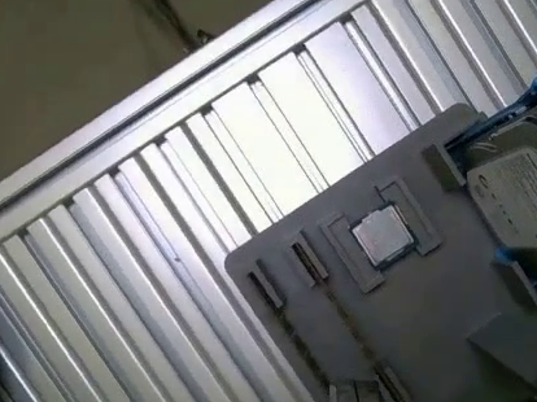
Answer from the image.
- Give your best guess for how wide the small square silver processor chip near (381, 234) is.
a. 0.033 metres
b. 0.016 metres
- a
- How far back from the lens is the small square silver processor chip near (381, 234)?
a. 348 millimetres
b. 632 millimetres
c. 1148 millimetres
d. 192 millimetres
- a
